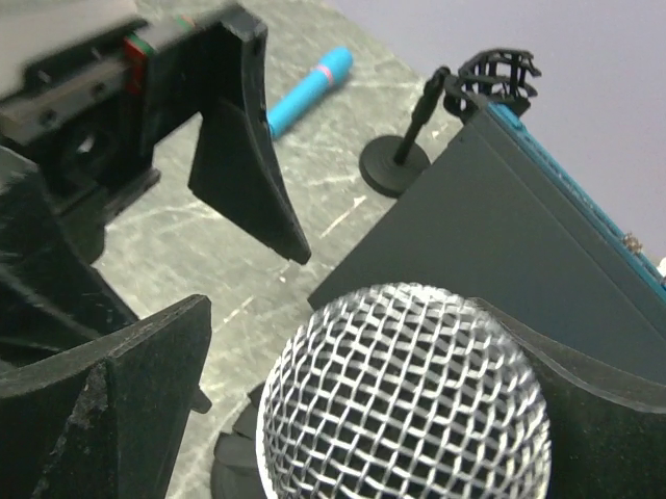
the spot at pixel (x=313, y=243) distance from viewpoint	23.4 inches
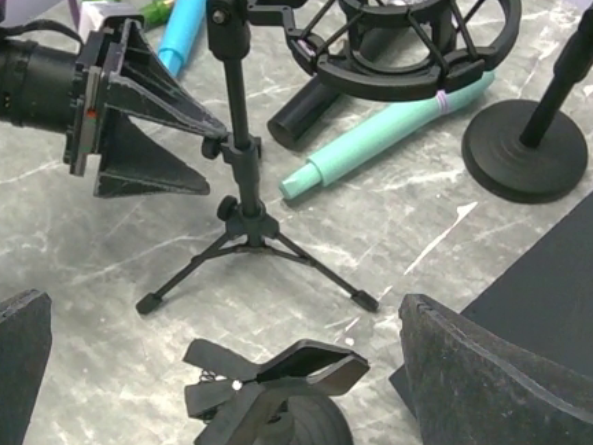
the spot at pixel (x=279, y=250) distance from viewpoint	20.4 inches
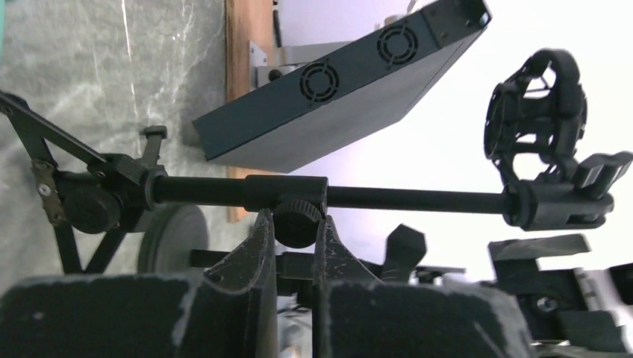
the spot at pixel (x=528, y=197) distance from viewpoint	5.4 inches
